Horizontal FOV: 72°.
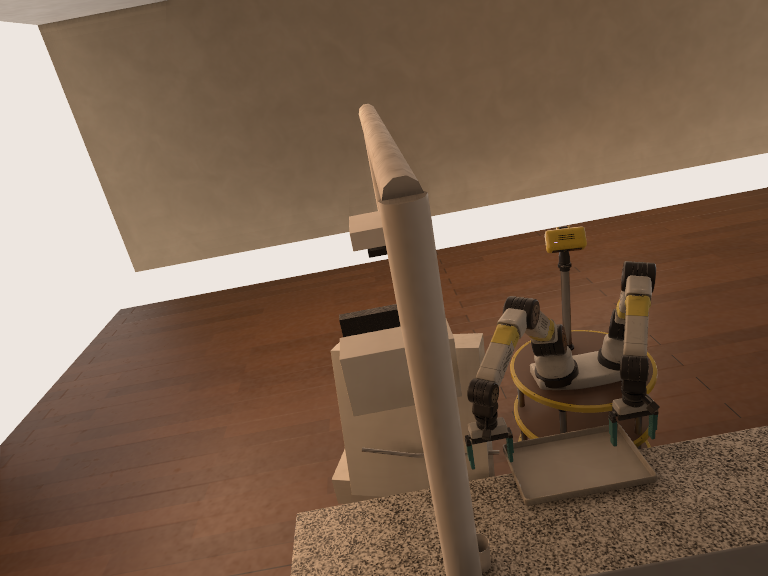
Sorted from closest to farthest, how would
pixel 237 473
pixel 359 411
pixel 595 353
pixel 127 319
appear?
pixel 359 411
pixel 595 353
pixel 237 473
pixel 127 319

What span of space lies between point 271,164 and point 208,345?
2.970 meters

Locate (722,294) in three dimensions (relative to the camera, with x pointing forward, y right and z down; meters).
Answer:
(4.262, 2.718, 0.052)

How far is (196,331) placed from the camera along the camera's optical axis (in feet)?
17.569

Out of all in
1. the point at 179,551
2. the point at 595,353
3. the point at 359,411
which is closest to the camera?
the point at 359,411

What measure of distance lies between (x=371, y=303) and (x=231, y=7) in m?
3.992

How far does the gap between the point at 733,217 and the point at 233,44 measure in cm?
600.3

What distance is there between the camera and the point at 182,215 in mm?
7222

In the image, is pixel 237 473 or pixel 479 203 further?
pixel 479 203

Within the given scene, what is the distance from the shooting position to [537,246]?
5.825 m

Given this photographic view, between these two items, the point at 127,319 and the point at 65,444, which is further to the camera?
the point at 127,319

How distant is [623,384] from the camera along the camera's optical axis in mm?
1580

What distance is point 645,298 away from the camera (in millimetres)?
1636

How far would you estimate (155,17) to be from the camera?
626.3 centimetres

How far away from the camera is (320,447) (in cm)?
342.1

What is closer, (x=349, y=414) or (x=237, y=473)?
(x=349, y=414)

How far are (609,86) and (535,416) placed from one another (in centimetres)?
605.2

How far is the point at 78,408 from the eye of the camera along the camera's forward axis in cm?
438.7

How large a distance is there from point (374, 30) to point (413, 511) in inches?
239.29

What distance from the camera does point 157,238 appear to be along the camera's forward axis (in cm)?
732.5

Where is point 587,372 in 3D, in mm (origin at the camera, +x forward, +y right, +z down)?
(2107, 808, 335)

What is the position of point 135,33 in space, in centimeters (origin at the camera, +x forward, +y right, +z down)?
(631.5, -295.6, -302.8)

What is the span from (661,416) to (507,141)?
483.0 cm
